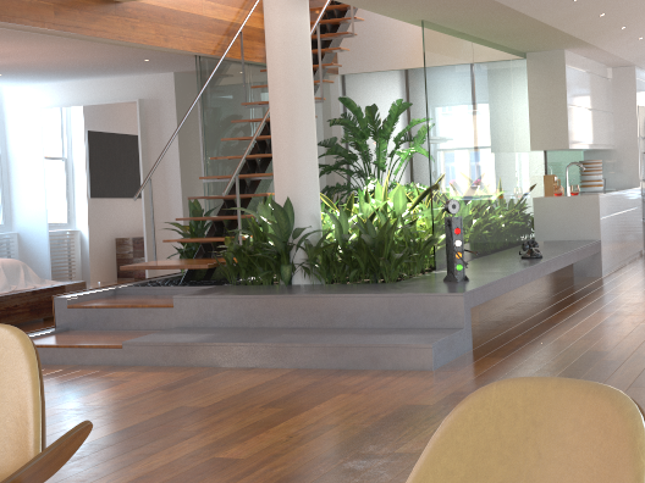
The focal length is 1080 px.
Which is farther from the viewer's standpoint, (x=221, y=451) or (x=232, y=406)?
(x=232, y=406)

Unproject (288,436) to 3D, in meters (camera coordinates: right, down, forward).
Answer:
(-0.14, 0.85, 4.79)

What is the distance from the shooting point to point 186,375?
6517 mm

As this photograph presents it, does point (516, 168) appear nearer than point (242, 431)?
No

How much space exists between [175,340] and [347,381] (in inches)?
55.5

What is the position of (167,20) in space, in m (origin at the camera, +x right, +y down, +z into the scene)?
(-1.28, -1.85, 9.21)

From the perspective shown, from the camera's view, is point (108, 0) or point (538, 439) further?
point (108, 0)

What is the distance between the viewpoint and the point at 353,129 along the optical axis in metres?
10.8

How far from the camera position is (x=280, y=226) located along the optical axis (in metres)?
7.74

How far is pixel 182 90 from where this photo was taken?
39.6 feet

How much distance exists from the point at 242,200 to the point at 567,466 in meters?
7.47

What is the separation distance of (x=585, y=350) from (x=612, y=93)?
704cm

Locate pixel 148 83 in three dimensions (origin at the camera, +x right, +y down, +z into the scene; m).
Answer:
(-1.89, -1.73, 12.07)

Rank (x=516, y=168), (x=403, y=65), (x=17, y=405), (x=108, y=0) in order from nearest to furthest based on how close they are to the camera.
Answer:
(x=17, y=405) < (x=108, y=0) < (x=516, y=168) < (x=403, y=65)

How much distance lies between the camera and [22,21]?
763cm

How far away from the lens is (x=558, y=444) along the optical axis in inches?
73.7

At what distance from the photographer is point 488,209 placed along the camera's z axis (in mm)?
9416

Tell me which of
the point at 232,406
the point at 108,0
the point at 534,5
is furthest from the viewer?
the point at 108,0

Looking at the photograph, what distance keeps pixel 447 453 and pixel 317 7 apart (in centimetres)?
941

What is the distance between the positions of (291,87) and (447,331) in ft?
7.39

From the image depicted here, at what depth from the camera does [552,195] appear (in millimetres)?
11118

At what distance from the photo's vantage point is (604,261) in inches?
417

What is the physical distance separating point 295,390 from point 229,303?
166cm
